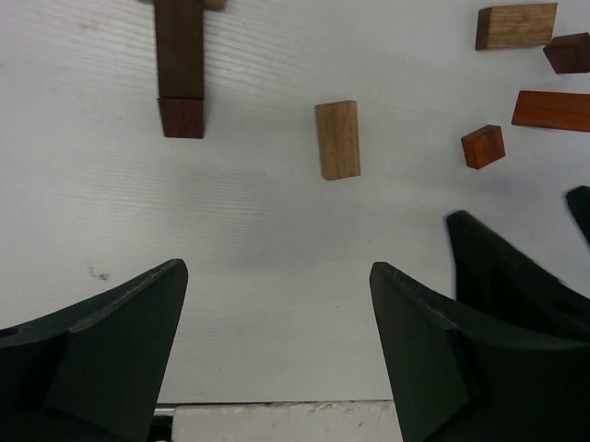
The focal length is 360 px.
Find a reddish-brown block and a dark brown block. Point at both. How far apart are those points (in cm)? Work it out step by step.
Reddish-brown block: at (484, 143), depth ≈ 30.9 cm
Dark brown block: at (568, 51), depth ≈ 28.8 cm
Gap across the image ≈ 9.0 cm
Depth gap = 30.9 − 28.8 = 2.1 cm
Straight-line distance = √(gap across the image² + depth gap²) = √(9.0² + 2.1²) = 9.2 cm
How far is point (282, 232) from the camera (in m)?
0.315
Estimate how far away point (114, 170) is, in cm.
26.9
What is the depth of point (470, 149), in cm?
31.3
